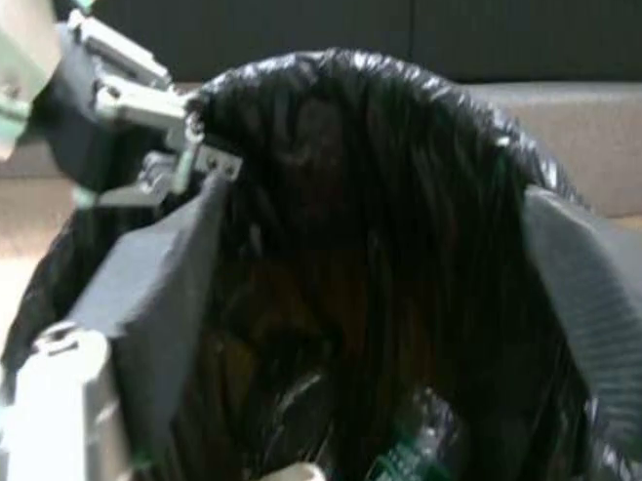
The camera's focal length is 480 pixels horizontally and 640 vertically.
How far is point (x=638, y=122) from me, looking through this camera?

Estimated at 27.0 in.

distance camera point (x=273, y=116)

I'd say 9.7 in.

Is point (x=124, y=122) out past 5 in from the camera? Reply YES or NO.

YES

